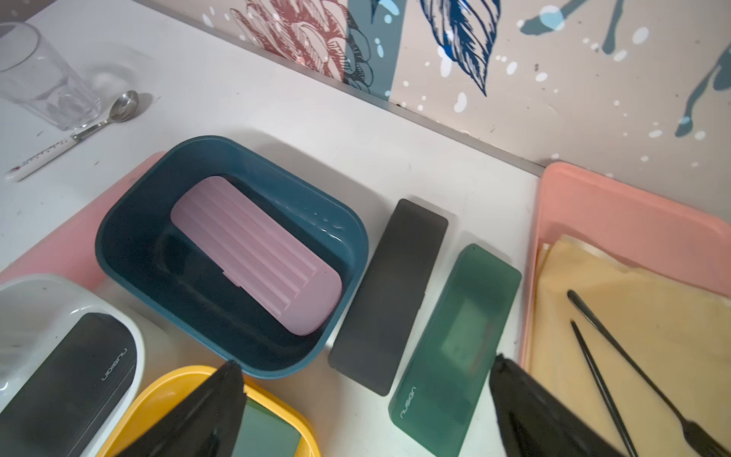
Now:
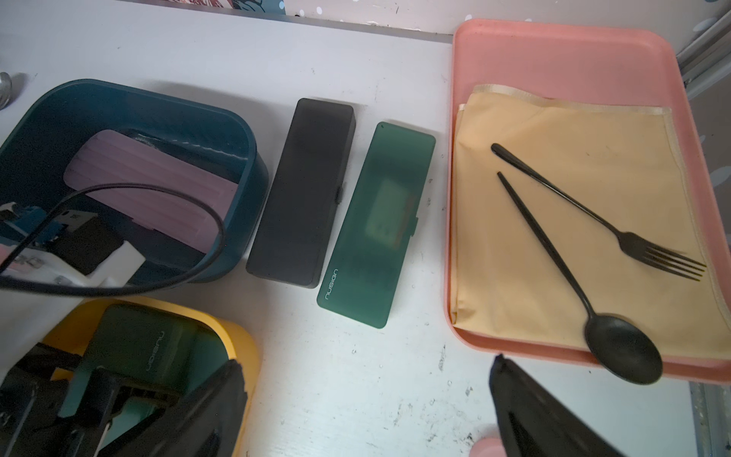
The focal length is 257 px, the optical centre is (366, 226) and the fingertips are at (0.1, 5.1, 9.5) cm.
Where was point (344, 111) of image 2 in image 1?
[441, 223]
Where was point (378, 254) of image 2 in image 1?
[453, 379]
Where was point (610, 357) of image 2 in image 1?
out of view
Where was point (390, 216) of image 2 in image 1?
[468, 340]
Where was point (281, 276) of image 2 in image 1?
[360, 378]
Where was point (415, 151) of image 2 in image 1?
[500, 281]
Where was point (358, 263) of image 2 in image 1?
[433, 383]
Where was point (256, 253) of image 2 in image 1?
[340, 346]
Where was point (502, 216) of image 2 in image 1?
[573, 369]
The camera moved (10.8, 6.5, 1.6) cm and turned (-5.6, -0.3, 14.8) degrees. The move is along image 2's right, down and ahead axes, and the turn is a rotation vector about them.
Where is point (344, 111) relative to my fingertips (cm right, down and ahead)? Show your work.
Match in image 1: (441, 223)
Lens distortion: small
Corrected for the turn = (441, 223) rotated by (5.6, 0.3, -14.8) degrees = (437, 179)
Shift in x = 437 - 344 = 93 px
Pixels from centre = 437 - 366 = 71 px
Depth = (focal length * move right - pixels from centre * move ahead) / shift = (257 * 10.8 - 71 * 1.6) / 93 = (2775.6 - 113.6) / 93 = 2662 / 93 = 28.6 cm
Right of the camera ~ -2.4 cm
Down from the camera ~ -12.0 cm
Offset = (right, down, depth) - fingertips = (-2.4, -12.0, 28.6) - (0.1, 5.1, 9.5) = (-2.5, -17.1, 19.1) cm
Between the fingers? no
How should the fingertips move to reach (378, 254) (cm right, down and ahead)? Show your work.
Match in image 1: (453, 379)
Lens distortion: small
Corrected for the turn = (453, 379) rotated by (5.6, 0.3, -14.8) degrees = (482, 322)
Shift in x = 482 - 378 = 104 px
Pixels from centre = 482 - 366 = 116 px
Depth = (focal length * move right - pixels from centre * move ahead) / shift = (257 * 10.8 - 116 * 1.6) / 104 = (2775.6 - 185.6) / 104 = 2590 / 104 = 24.9 cm
Right of the camera = (x - centre x) * depth / focal length = (378 - 366) * 24.9 / 257 = 1.2 cm
Down from the camera = (y - centre y) * depth / focal length = (254 - 226) * 24.9 / 257 = 2.7 cm
Offset = (right, down, depth) - fingertips = (1.2, 2.7, 24.9) - (0.1, 5.1, 9.5) = (1.1, -2.4, 15.4) cm
Between the fingers? no
